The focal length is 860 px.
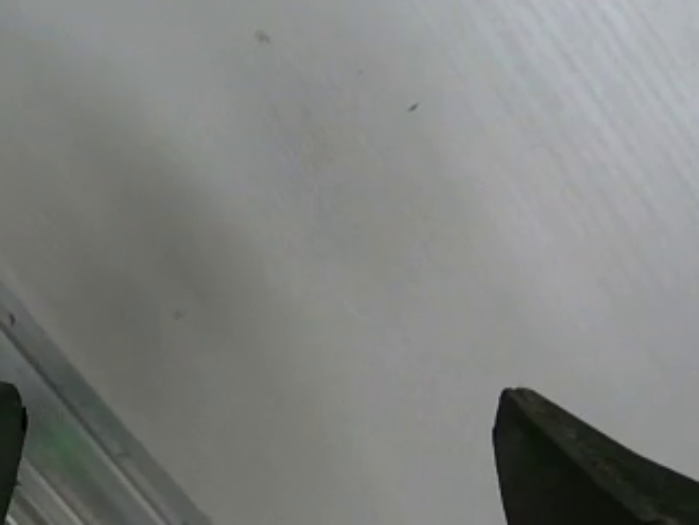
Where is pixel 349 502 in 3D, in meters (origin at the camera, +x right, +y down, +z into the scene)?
(0.000, 0.095, 0.334)

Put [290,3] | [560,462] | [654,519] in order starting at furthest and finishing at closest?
[290,3], [560,462], [654,519]

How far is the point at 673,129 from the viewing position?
304 mm

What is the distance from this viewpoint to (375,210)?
0.309m

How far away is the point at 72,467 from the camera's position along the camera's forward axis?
0.336 m

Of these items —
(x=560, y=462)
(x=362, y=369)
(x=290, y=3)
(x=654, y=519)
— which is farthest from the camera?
(x=362, y=369)

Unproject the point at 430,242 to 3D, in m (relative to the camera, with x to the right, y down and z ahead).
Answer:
(0.028, -0.007, 0.312)

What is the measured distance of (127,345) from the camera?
0.321 m

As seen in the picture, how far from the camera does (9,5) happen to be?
0.293 m

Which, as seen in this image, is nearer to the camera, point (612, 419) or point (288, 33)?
point (288, 33)

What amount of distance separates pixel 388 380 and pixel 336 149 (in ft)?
0.290

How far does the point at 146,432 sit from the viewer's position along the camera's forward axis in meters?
0.329

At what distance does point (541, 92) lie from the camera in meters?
0.301

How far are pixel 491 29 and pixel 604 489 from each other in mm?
224

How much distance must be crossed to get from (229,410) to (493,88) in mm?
153

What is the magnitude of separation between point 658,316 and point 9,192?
0.241m

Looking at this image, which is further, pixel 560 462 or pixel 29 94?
pixel 29 94

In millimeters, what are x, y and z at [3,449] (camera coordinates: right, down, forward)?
(-58, 31, 138)

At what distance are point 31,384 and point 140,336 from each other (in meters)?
0.051

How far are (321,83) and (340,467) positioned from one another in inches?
5.71

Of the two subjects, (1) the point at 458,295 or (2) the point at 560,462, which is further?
(1) the point at 458,295

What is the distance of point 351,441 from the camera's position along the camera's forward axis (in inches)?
12.94

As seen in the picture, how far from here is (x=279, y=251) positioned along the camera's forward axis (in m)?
0.312
